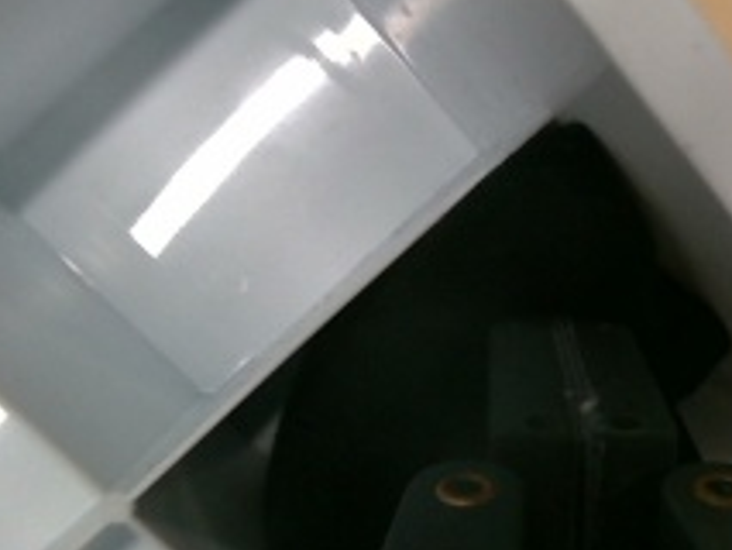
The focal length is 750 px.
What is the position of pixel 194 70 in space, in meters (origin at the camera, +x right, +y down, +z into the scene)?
(-0.030, -0.037, 0.145)

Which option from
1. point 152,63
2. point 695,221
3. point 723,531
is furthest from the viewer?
point 152,63

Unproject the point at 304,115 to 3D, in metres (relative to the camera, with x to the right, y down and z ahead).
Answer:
(-0.011, -0.030, 0.146)

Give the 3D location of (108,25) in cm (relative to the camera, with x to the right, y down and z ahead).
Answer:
(-4.2, -4.2, 13.6)

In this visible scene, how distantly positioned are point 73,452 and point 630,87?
7.9 cm

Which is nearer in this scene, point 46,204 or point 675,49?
point 675,49

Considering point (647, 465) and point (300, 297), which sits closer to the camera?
point (647, 465)

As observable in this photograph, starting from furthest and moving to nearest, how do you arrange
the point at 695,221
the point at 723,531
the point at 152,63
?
1. the point at 152,63
2. the point at 695,221
3. the point at 723,531

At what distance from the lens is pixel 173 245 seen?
0.148m

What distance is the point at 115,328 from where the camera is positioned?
0.142 metres

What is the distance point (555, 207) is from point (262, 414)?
0.081 m

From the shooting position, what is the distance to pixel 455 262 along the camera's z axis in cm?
8.8

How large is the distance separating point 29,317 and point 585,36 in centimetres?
9.0

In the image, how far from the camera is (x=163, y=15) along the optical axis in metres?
0.144

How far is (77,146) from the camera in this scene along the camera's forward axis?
0.479ft

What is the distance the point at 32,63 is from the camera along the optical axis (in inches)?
5.00

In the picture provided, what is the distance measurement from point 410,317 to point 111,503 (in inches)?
1.73

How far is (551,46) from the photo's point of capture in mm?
79

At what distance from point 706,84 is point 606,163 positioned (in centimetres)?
2.4

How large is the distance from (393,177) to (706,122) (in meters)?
0.083

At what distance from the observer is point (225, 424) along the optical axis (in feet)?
0.481

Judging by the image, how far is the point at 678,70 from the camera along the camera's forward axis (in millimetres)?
68

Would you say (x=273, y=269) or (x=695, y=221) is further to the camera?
(x=273, y=269)
